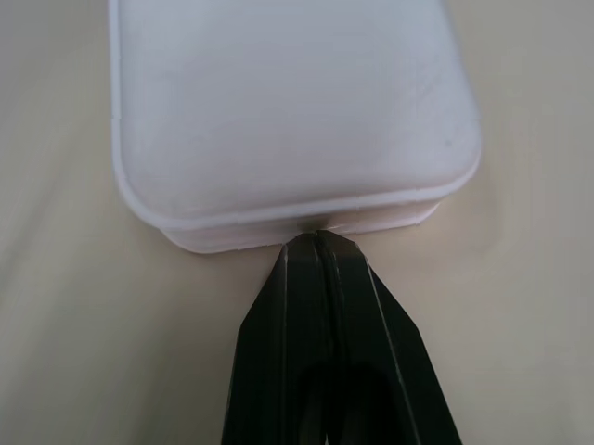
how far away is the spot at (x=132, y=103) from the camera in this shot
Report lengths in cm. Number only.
8.8
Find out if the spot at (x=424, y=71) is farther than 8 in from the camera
No
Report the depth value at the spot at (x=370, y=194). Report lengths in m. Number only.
0.081
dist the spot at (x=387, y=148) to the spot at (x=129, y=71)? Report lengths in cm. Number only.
6.5
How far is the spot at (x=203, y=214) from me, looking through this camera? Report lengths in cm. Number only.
7.9
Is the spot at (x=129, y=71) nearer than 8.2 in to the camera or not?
Yes
